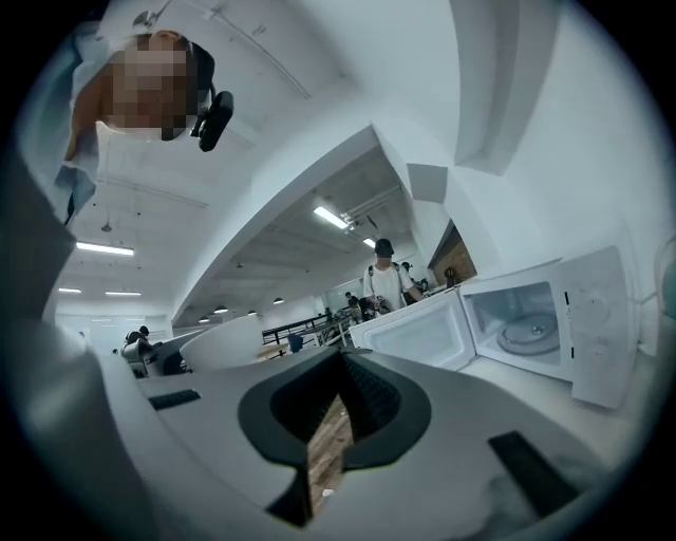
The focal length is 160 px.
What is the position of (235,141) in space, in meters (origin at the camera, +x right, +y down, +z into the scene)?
(-1.338, -1.616, 1.508)

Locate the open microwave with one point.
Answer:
(523, 322)

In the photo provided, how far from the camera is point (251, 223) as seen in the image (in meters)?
1.443

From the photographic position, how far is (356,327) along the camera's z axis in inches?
16.66

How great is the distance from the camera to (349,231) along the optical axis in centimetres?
378.2

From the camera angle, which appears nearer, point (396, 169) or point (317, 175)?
point (396, 169)

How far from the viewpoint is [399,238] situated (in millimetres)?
4562

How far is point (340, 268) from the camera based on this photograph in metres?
5.005

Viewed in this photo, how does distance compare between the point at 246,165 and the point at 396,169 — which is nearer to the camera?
the point at 396,169

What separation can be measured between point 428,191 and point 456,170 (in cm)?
28.2

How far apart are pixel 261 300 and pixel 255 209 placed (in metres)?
4.329

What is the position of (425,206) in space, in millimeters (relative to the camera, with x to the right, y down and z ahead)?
(952, -679, 1599)

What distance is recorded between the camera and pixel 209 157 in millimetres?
1555

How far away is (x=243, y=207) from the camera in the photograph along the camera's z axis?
4.888ft

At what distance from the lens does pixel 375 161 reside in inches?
86.28

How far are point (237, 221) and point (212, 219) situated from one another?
0.935m

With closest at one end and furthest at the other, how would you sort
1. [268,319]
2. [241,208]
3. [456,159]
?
[456,159]
[241,208]
[268,319]

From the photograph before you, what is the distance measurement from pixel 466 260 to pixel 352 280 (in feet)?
11.608
